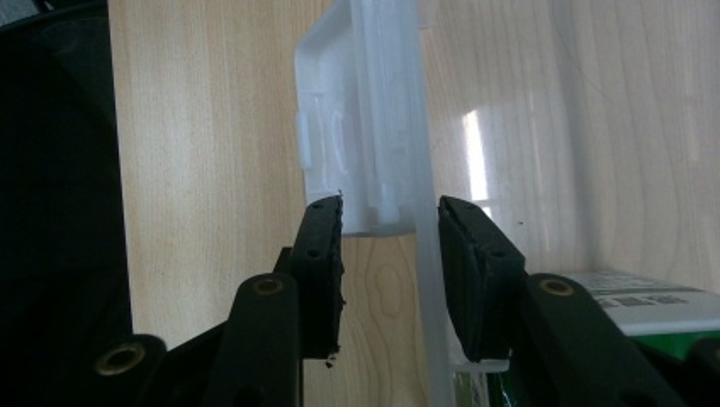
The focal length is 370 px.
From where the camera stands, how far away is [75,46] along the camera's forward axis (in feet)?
0.955

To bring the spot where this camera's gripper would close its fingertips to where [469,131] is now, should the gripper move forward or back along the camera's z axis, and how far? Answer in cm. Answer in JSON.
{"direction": "forward", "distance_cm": 6.0}

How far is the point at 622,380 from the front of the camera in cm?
4.8

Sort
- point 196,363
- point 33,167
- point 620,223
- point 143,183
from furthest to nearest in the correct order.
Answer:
point 33,167 → point 143,183 → point 620,223 → point 196,363

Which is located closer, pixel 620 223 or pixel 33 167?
pixel 620 223

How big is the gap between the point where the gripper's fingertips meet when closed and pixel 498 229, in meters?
0.036

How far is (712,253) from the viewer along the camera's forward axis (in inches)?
6.35

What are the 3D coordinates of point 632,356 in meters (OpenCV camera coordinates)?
(0.039, 0.022, 0.052)

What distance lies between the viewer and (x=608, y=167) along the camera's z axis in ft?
0.546

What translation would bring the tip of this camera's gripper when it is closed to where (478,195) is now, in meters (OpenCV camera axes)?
(0.046, -0.010, 0.059)

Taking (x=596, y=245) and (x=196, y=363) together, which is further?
(x=596, y=245)

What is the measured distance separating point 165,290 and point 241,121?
9.2 cm

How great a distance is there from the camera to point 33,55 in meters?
0.280

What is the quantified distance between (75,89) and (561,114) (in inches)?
12.82

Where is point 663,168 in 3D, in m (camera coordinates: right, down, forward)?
(0.136, -0.016, 0.164)

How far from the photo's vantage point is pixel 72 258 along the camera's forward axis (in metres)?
0.239

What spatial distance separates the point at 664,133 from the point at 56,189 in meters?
0.345

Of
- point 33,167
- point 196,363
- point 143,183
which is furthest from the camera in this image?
point 33,167

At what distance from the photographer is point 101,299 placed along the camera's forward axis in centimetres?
25.7

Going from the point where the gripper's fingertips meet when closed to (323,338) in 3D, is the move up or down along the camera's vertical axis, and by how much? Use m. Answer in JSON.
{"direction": "down", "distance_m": 0.022}

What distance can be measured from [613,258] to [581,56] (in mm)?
94

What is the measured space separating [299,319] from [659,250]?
0.175 metres

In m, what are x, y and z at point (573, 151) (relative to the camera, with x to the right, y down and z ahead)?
(0.098, -0.024, 0.168)

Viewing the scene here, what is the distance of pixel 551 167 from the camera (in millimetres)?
169

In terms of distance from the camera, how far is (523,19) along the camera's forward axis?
17.2 centimetres

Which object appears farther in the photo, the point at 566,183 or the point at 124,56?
the point at 124,56

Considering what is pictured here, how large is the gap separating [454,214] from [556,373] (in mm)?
46
